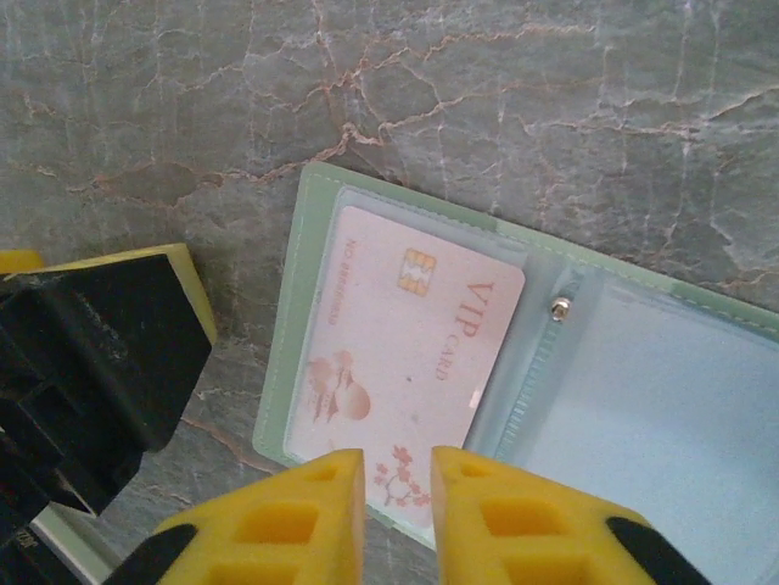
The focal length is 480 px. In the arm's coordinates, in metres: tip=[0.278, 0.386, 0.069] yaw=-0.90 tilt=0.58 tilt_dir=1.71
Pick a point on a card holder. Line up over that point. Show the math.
Card holder: at (645, 414)
Where the gripper would land: (471, 396)
Error right in the picture ≈ 0.042 m
Error up in the picture ≈ 0.001 m
Picture right, in the arm's axes = (cos(yaw), sin(yaw)) = (cos(-0.90), sin(-0.90)) = (0.622, -0.783)
Picture up, in the arm's axes = (-sin(yaw), cos(yaw)) = (0.783, 0.622)
Move = error right × picture right + error up × picture up = 0.042 × (0.622, -0.783) + 0.001 × (0.783, 0.622) = (0.027, -0.032) m
Target = tip + move = (0.278, 0.386) + (0.027, -0.032) = (0.305, 0.354) m
Distance to move = √(0.027² + (-0.032)²) = 0.042 m
Lined up to begin with (within 0.02 m)? 0.042 ≥ 0.02, so no
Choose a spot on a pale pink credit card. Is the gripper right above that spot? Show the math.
Pale pink credit card: at (402, 341)
Where the gripper would land: (471, 396)
Error right in the picture ≈ -0.021 m
Error up in the picture ≈ 0.013 m
Picture right, in the arm's axes = (cos(yaw), sin(yaw)) = (cos(-0.90), sin(-0.90)) = (0.622, -0.783)
Picture up, in the arm's axes = (-sin(yaw), cos(yaw)) = (0.783, 0.622)
Move = error right × picture right + error up × picture up = -0.021 × (0.622, -0.783) + 0.013 × (0.783, 0.622) = (-0.003, 0.025) m
Target = tip + move = (0.278, 0.386) + (-0.003, 0.025) = (0.275, 0.411) m
Distance to move = √((-0.003)² + 0.025²) = 0.025 m
Lined up (within 0.02 m)? 0.025 ≥ 0.02, so no
